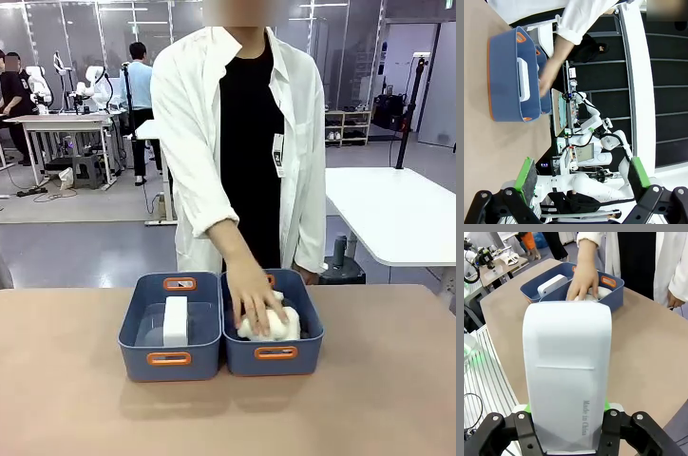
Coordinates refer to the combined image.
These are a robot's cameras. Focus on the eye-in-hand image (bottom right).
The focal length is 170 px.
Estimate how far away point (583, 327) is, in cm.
8.1
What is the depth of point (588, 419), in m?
0.098
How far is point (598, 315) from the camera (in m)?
0.083
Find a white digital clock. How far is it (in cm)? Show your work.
Position in the image: (567, 371)
Opposite edges: (526, 376), (607, 376)
Size in pixels = 607 - 526 = 81 px
Physical size ≈ 4.4 cm
Depth = focal length · physical size / size in pixels = 170 · 4.4 / 81 = 9.2 cm
